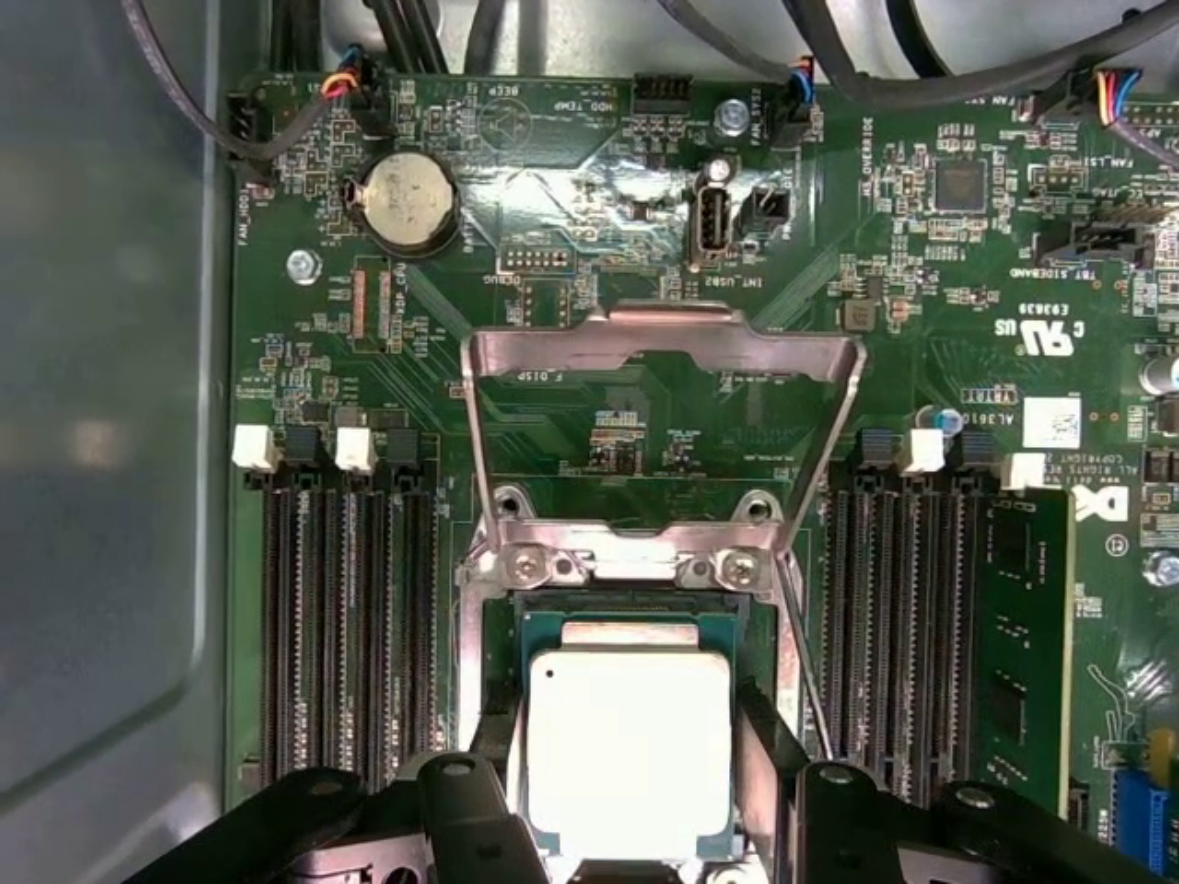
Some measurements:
Q: Width of the coin battery please. Tell me briefly.
A: That'd be about 2.4 cm.
Q: What is the distance between the camera and the coin battery? Tell me briefly.
A: 15.6 cm or so.
